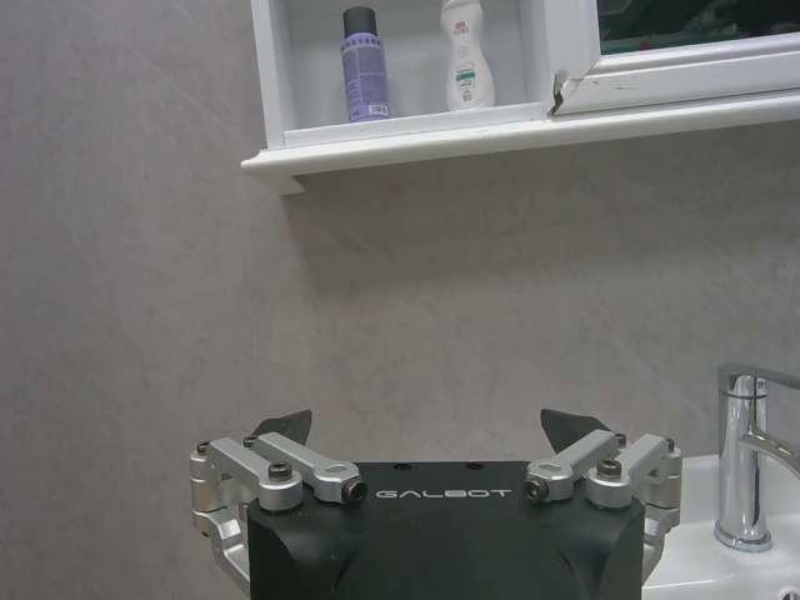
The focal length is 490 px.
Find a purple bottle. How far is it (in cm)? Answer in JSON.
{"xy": [363, 46], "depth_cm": 49.7}
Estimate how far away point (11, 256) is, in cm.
60.4
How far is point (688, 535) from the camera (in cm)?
54.4
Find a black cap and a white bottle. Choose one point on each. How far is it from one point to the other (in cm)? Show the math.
Black cap: pixel (354, 21), depth ≈ 50.0 cm
White bottle: pixel (470, 84), depth ≈ 49.6 cm
Offset in the image plane ≈ 13.5 cm
Depth offset = 50.0 - 49.6 = 0.4 cm
Straight-line distance = sqrt(offset in the image plane^2 + depth offset^2) = sqrt(13.5^2 + 0.4^2) = 13.5 cm
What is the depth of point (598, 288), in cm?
58.8
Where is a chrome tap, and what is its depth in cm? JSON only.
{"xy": [740, 528], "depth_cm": 52.3}
